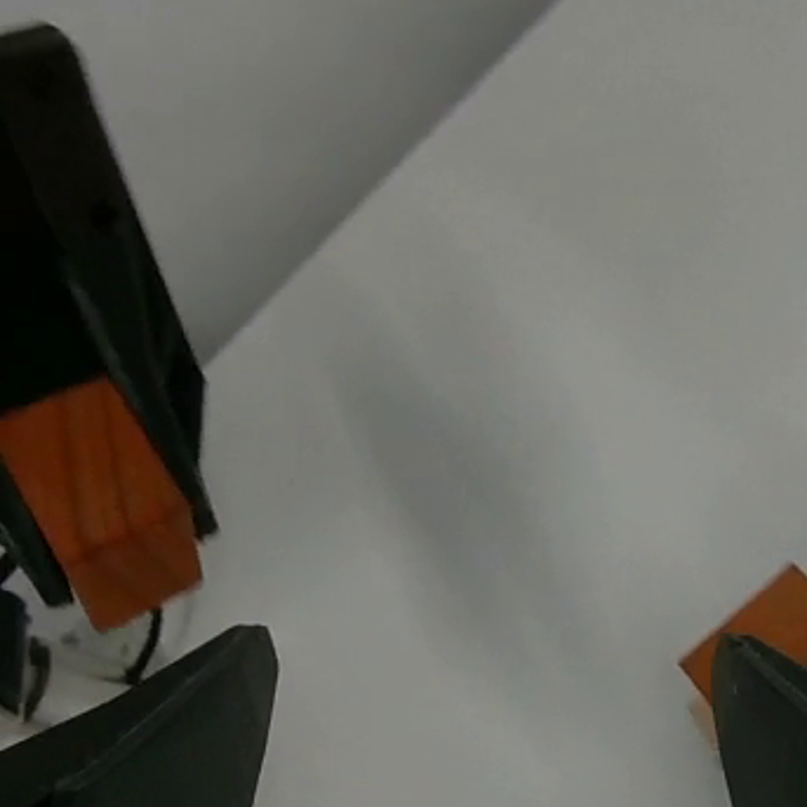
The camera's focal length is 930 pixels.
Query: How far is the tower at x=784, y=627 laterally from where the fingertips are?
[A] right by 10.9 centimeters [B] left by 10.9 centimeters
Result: [A] right by 10.9 centimeters
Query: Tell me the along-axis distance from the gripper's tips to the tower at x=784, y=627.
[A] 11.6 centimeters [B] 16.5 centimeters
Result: [A] 11.6 centimeters
